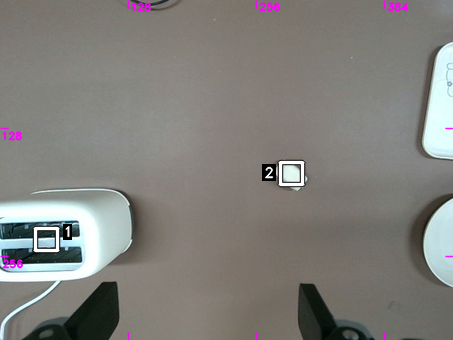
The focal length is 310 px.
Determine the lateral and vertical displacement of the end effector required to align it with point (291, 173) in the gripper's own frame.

Right by 13.1 cm, then up by 4.8 cm

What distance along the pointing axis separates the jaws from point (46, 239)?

About 30.5 cm

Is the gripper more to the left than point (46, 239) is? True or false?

False

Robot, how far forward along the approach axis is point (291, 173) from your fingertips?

About 42.0 cm

